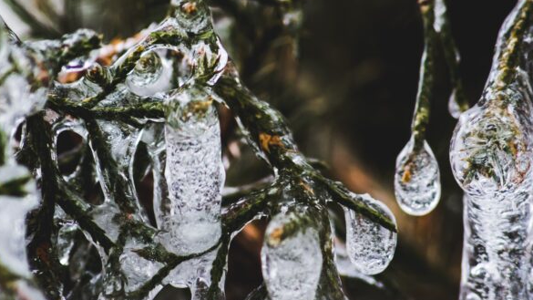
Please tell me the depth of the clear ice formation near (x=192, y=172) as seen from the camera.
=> Depth: 11.5 cm.
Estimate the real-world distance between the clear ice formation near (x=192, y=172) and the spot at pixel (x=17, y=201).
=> They're about 2.3 cm apart.
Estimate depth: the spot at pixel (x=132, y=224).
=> Close to 12.3 cm.
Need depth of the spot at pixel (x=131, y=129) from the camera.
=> That's 12.7 cm.
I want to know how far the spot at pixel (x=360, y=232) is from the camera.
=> Depth: 12.2 cm.
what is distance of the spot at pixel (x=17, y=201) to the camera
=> About 9.9 cm from the camera.
